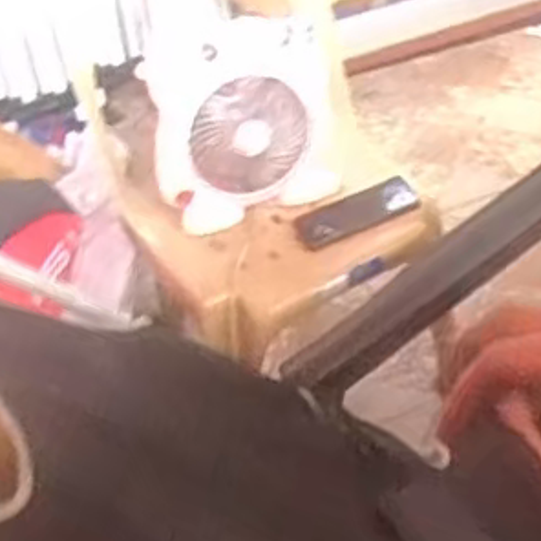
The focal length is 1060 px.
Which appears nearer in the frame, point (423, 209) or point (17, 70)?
point (423, 209)

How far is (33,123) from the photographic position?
2.127 m

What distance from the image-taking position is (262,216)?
1.465 m

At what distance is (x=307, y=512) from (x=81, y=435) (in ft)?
0.762

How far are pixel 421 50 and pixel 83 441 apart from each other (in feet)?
5.803

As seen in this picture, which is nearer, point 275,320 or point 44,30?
point 275,320

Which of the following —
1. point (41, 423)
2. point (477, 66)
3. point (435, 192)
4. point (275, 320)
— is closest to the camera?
point (41, 423)

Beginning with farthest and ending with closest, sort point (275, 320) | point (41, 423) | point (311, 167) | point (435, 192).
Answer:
point (435, 192), point (311, 167), point (275, 320), point (41, 423)

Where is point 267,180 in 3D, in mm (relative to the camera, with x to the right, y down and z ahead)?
(-4, -125, 1446)

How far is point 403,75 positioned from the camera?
7.446 feet

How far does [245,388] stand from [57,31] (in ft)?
4.235

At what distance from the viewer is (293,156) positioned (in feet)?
4.726

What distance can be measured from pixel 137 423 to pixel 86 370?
5.3cm

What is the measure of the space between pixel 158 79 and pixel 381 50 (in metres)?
1.038

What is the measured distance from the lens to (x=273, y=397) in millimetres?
1003

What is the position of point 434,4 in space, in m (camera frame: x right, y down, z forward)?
(0.363, -0.590, 2.306)

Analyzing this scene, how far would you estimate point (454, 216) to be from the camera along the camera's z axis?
2003 mm

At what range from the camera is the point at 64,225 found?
1693mm

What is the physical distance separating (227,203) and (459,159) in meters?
0.748

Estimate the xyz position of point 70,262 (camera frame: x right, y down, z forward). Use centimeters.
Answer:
(-31.7, -1.4, 167.8)

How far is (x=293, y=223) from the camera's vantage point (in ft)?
4.850

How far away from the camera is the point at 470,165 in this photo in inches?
80.39

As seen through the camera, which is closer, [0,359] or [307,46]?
[0,359]
